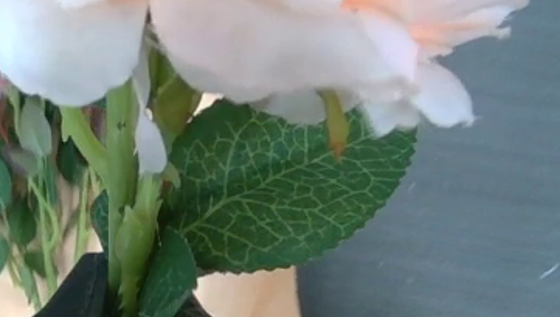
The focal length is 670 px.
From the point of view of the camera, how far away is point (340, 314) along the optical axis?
474mm

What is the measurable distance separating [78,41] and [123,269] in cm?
4.9

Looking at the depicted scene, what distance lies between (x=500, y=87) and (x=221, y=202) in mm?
420

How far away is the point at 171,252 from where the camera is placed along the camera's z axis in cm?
11.1

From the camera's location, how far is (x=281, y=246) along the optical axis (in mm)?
117

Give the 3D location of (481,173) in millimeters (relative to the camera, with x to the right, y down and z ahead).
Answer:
(133, 11, 493)

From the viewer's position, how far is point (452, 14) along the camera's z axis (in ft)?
0.286

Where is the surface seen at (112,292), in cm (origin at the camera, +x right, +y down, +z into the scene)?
(-2.8, 2.3, 11.0)

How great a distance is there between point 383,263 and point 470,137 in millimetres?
105

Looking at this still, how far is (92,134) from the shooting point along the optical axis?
0.101 meters

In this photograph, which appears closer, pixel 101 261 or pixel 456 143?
pixel 101 261

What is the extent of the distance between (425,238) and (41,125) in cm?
27.0

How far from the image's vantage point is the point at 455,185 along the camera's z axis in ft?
1.610

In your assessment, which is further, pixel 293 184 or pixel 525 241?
pixel 525 241

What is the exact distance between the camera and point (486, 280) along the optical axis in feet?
1.581

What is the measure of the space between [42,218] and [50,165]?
39mm

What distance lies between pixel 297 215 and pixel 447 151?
39.2cm

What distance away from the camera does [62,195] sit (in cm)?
44.5

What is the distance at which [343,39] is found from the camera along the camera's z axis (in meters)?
0.075

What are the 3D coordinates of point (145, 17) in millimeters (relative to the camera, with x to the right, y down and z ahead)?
(-15, -15, 72)
